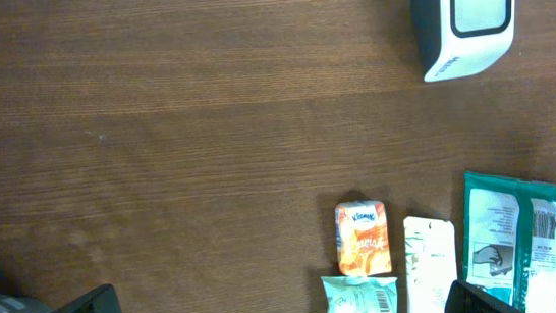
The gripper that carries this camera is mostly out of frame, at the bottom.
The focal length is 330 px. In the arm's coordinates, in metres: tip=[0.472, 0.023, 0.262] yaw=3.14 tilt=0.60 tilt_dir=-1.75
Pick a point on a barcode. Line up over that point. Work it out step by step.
Barcode: at (545, 222)
Going straight down, the gripper lands at: (253, 247)
Error right in the picture: about 0.348 m
Error up in the picture: about 0.030 m
Picture right, in the arm's axes = (cos(yaw), sin(yaw)) = (cos(3.14), sin(3.14)) = (-1.000, 0.002)
Picture up, in the arm's axes = (-sin(yaw), cos(yaw)) = (-0.002, -1.000)
Move = error right * picture right + error up * picture up = 0.348 * (-1.000, 0.002) + 0.030 * (-0.002, -1.000) = (-0.348, -0.029) m
Goal = tip + move = (0.472, 0.023) + (-0.348, -0.029) = (0.124, -0.006) m
Distance to move = sqrt((-0.348)^2 + (-0.029)^2) = 0.349 m
Lined up already (within 0.02 m)? 0.349 >= 0.02, so no
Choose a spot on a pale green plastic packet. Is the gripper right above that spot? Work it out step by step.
Pale green plastic packet: at (362, 297)
Going straight down, the gripper lands at: (253, 247)
Error right in the picture: about 0.112 m
Error up in the picture: about -0.050 m
Picture right, in the arm's axes = (cos(yaw), sin(yaw)) = (cos(3.14), sin(3.14)) = (-1.000, 0.002)
Picture up, in the arm's axes = (-sin(yaw), cos(yaw)) = (-0.002, -1.000)
Move = error right * picture right + error up * picture up = 0.112 * (-1.000, 0.002) + (-0.050) * (-0.002, -1.000) = (-0.112, 0.050) m
Goal = tip + move = (0.472, 0.023) + (-0.112, 0.050) = (0.360, 0.073) m
Distance to move = sqrt((-0.112)^2 + 0.050^2) = 0.123 m
Lined up (within 0.02 m)? 0.123 >= 0.02, so no
